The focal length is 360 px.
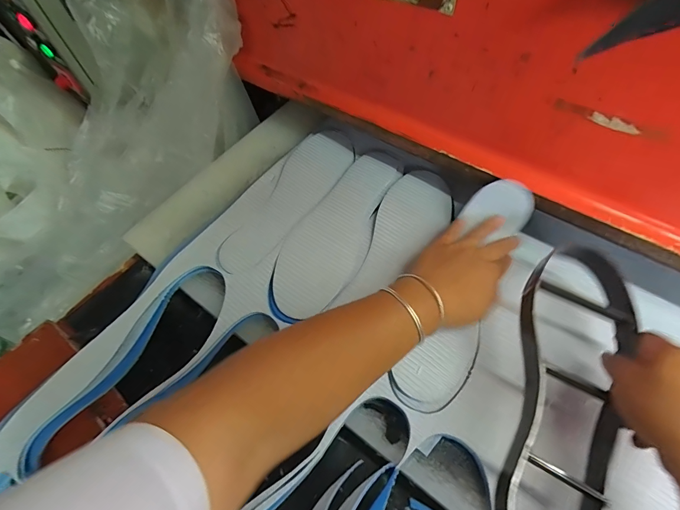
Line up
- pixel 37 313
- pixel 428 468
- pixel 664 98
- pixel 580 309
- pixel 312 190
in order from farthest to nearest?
pixel 37 313
pixel 312 190
pixel 580 309
pixel 428 468
pixel 664 98

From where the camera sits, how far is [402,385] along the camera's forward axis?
1.212ft

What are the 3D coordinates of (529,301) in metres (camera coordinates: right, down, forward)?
(0.184, 0.045, 0.347)

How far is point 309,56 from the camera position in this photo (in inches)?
19.48

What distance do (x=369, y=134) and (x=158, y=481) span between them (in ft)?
1.536

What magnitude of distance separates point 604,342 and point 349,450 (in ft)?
0.944

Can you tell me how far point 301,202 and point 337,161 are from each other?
0.088 metres

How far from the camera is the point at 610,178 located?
355 mm

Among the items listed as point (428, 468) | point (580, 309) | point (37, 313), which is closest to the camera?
point (428, 468)

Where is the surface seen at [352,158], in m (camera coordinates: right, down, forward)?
(0.019, -0.146, 0.539)

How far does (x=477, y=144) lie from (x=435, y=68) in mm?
96

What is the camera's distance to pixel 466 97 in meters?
0.392

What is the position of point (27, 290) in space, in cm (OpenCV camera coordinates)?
(-49.4, 5.5, 56.5)

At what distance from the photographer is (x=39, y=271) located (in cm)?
57.8

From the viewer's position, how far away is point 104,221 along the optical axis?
1.826 ft

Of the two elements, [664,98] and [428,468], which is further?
[428,468]

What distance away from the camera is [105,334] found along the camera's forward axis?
422mm

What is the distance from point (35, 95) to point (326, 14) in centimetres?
75.2

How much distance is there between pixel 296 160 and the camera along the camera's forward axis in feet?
1.776

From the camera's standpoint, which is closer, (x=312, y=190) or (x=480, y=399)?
(x=480, y=399)

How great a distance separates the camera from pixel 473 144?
417 mm

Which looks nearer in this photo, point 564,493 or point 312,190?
point 564,493

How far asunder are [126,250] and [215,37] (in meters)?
0.330
